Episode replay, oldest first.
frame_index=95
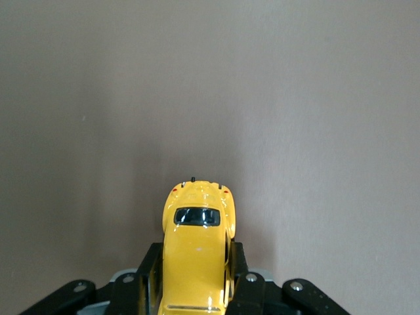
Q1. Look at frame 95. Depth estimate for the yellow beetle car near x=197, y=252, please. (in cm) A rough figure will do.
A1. 13 centimeters

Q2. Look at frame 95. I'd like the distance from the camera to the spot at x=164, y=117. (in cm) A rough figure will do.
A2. 18 centimeters

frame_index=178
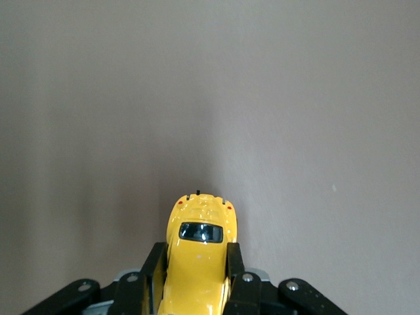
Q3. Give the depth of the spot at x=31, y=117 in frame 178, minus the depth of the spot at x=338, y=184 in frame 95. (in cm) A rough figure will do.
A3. 3 centimeters

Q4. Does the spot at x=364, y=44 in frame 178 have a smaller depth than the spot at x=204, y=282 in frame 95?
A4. nope

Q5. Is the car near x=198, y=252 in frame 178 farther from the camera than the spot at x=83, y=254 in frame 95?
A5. nope

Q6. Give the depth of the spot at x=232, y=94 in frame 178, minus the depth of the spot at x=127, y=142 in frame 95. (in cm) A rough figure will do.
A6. 3 centimeters

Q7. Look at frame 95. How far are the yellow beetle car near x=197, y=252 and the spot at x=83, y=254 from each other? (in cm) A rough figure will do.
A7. 9 centimeters

